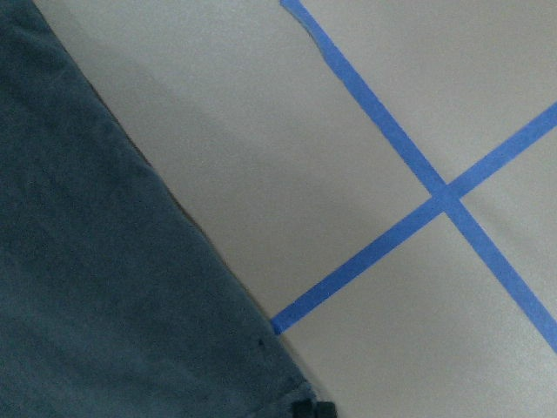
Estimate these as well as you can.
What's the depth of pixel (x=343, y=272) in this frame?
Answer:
22.5 centimeters
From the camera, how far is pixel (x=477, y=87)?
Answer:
21.9 centimeters
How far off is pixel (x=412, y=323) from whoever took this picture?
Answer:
22.1 centimeters
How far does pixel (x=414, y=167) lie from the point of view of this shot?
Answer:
22.1 centimeters
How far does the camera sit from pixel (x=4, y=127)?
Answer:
23.1 centimeters
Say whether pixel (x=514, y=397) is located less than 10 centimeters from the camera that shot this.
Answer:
No
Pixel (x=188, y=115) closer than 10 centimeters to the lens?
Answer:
No
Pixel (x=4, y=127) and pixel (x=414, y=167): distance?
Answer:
23.4 centimeters
